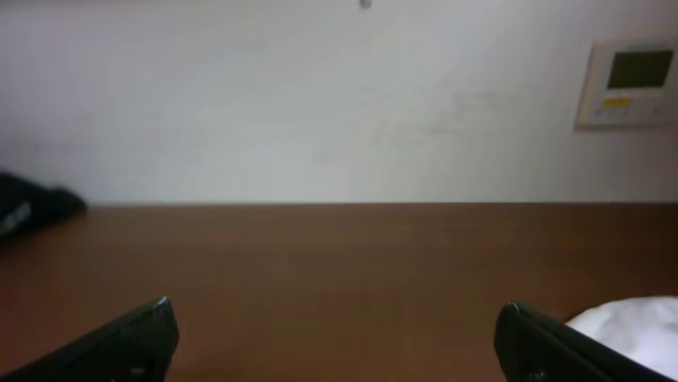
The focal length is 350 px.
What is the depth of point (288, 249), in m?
0.509
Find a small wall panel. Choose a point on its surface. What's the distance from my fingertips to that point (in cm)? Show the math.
Where the fingertips would meet: at (335, 316), depth ≈ 9.5 cm
Small wall panel: at (627, 83), depth ≈ 53.0 cm
Forward = object depth - fingertip depth = 53.0 - 9.5 = 43.5 cm
Right of the fingertips ≈ 45.5 cm
Down from the fingertips ≈ -20.0 cm
Straight-line distance = sqrt(forward^2 + right^2 + down^2) = sqrt(43.5^2 + 45.5^2 + (-20.0)^2) = 66.0 cm
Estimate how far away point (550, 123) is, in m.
0.564
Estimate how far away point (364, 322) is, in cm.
36.8
